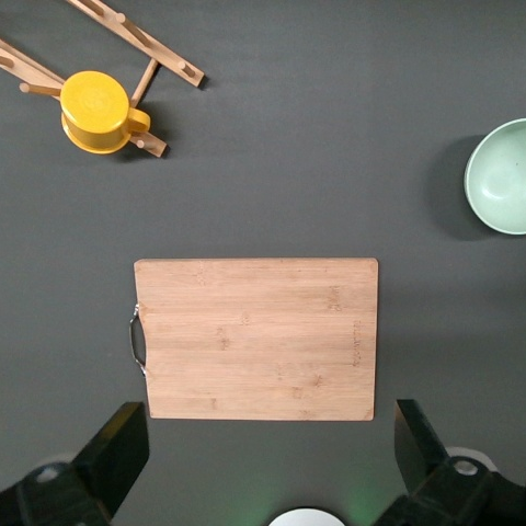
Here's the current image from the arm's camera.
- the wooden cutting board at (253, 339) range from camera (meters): 0.601
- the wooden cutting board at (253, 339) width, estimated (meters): 0.328
